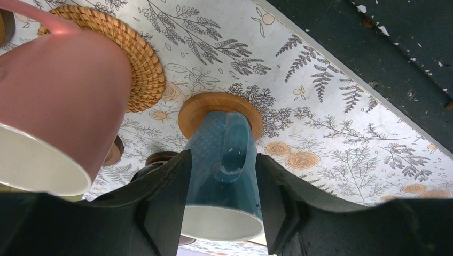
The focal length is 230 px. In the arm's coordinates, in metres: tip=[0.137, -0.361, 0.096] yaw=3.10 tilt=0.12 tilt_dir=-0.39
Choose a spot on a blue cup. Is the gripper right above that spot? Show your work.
Blue cup: at (225, 162)
Where the gripper would land: (225, 148)
Error right in the picture: about 0.000 m
Error up in the picture: about -0.007 m
Picture right, in the arm's axes = (cos(yaw), sin(yaw)) = (cos(3.10), sin(3.10)) = (-0.999, 0.042)
Picture up, in the arm's axes = (-sin(yaw), cos(yaw)) = (-0.042, -0.999)
Move = error right * picture right + error up * picture up = 0.000 * (-0.999, 0.042) + (-0.007) * (-0.042, -0.999) = (0.000, 0.007) m
New position = tip + move = (0.137, -0.361) + (0.000, 0.007) = (0.137, -0.354) m
Length of the move = sqrt(0.000^2 + 0.007^2) = 0.007 m
Lined up (within 0.02 m)? 0.007 < 0.02, so yes
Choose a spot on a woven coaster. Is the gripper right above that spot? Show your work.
Woven coaster: at (90, 18)
Where the gripper would land: (225, 148)
Error right in the picture: about -0.108 m
Error up in the picture: about 0.054 m
Picture right, in the arm's axes = (cos(yaw), sin(yaw)) = (cos(3.10), sin(3.10)) = (-0.999, 0.042)
Picture up, in the arm's axes = (-sin(yaw), cos(yaw)) = (-0.042, -0.999)
Move = error right * picture right + error up * picture up = -0.108 * (-0.999, 0.042) + 0.054 * (-0.042, -0.999) = (0.106, -0.058) m
New position = tip + move = (0.137, -0.361) + (0.106, -0.058) = (0.243, -0.419) m
Length of the move = sqrt(0.106^2 + (-0.058)^2) = 0.121 m
Lined up (within 0.02 m)? 0.121 >= 0.02, so no
